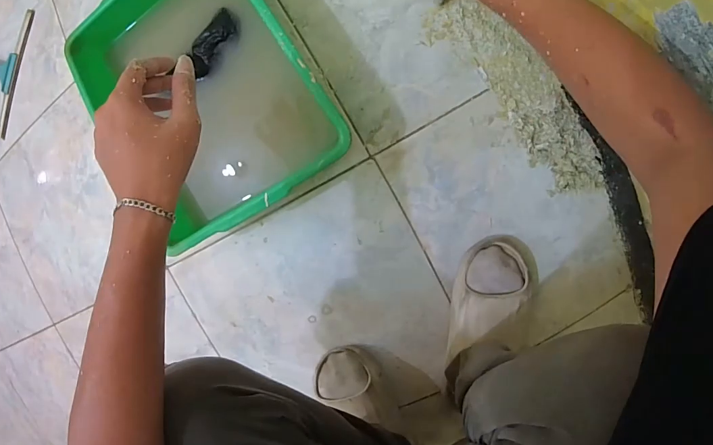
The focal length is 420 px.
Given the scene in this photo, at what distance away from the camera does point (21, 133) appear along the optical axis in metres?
0.643

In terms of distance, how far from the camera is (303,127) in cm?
75.2

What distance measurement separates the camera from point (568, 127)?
520 mm

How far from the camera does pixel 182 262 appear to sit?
26.08 inches

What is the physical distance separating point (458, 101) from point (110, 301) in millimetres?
494

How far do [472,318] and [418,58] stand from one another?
36.8 centimetres

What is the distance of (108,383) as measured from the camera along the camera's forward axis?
0.815 feet

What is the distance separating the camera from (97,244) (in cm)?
69.2

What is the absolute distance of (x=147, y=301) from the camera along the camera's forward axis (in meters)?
0.276

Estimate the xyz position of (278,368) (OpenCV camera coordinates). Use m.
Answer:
(-0.126, 0.255, 0.678)

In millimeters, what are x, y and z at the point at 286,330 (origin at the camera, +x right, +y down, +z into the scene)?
(-109, 179, 660)

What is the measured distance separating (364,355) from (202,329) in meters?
0.283

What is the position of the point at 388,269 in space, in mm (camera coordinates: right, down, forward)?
(49, 70, 616)

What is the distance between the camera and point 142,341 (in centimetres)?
26.8

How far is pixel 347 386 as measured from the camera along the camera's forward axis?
2.056 feet
